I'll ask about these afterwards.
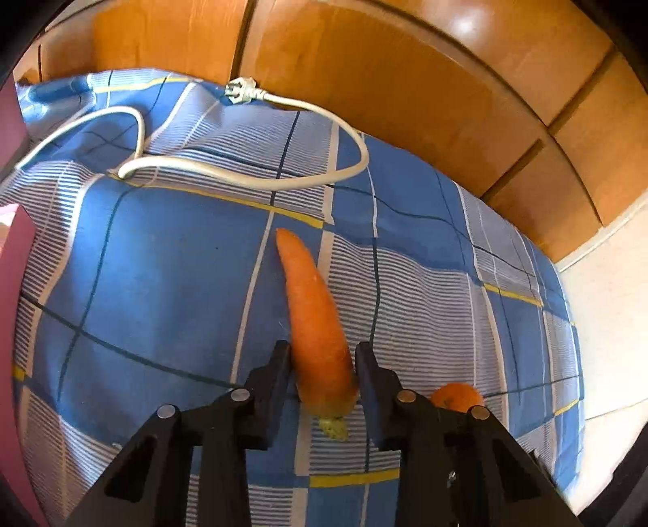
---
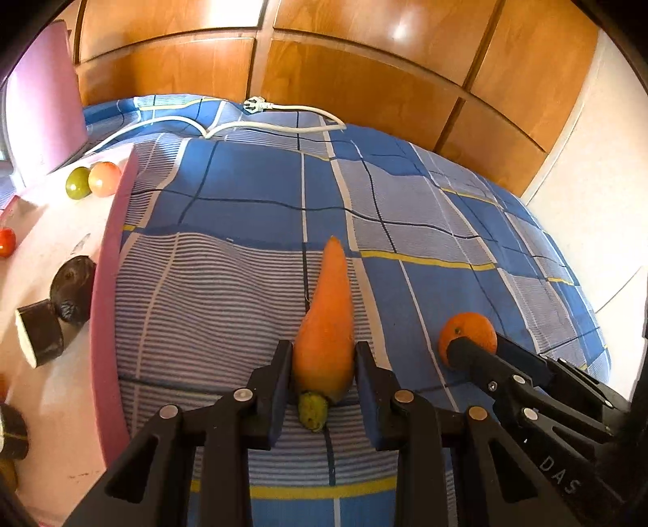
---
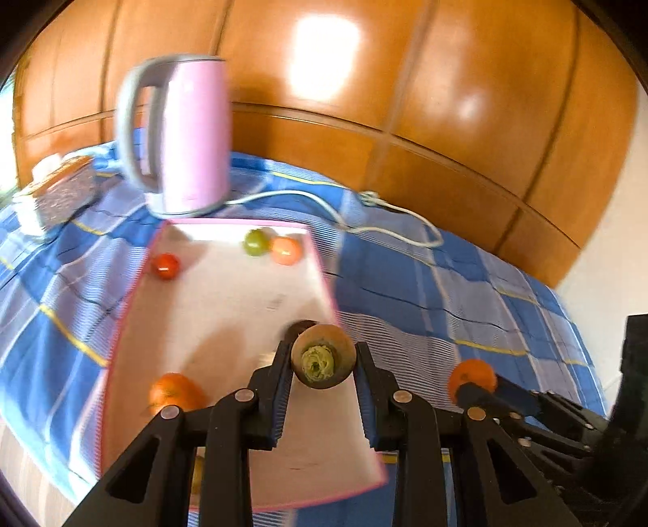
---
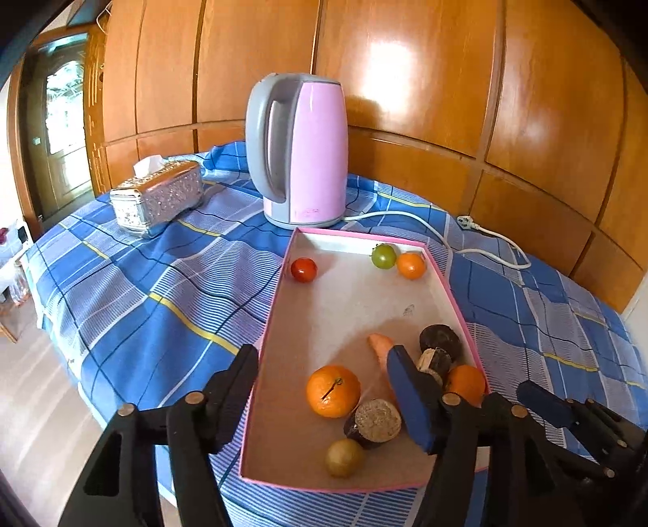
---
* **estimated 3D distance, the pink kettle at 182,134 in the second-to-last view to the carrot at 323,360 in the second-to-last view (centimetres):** 31.8
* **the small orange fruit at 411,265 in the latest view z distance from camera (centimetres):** 30.4
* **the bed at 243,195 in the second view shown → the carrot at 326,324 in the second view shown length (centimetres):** 14.7
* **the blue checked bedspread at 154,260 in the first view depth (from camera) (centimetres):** 11.7
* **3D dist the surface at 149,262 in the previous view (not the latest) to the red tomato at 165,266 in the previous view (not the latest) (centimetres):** 2.0
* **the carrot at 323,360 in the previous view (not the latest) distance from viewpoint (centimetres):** 10.3
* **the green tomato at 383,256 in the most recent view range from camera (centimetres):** 31.3
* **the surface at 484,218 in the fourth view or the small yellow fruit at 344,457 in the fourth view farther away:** surface at 484,218 in the fourth view
